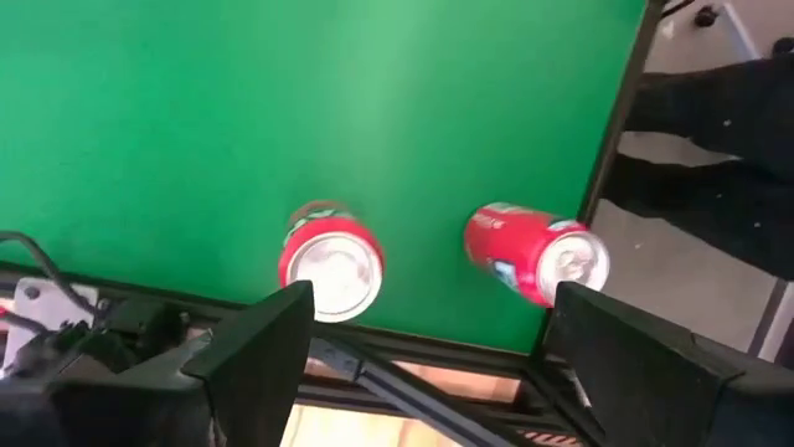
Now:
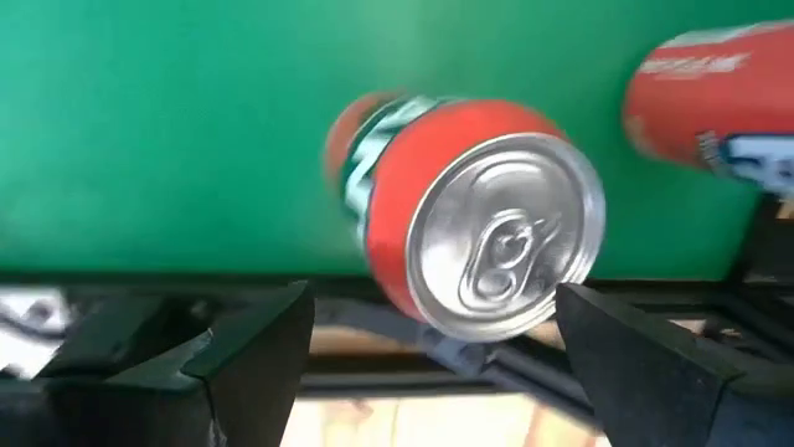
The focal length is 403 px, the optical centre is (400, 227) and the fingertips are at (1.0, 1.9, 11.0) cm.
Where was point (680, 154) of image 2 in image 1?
[484, 266]
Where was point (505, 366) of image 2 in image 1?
[374, 379]
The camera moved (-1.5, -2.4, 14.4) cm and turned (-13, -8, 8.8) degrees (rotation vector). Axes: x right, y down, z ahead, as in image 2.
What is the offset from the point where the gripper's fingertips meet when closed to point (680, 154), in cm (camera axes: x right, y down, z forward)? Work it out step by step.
In image 1: (484, 266)
Lens distortion: small
With the camera's turn undone = (484, 266) rotated by (13, 8, -8.8) degrees = (544, 156)
Parallax in x = 544 - 680 = -136 px
Pixels from centre = 544 - 400 = 144 px
Depth = (focal length × move right - pixels from centre × move ahead) / parallax = (403 × (-1.5) - 144 × 14.4) / (-136) = (-604.5 - 2073.6) / (-136) = -2678.1 / (-136) = 19.7 cm
Right of the camera ≈ 13.9 cm
Down from the camera ≈ -3.6 cm
From the fingertips = (right, down, depth) - fingertips = (13.9, -3.6, 19.7) - (1.0, 1.9, 11.0) = (12.9, -5.5, 8.7) cm
Between the fingers? no
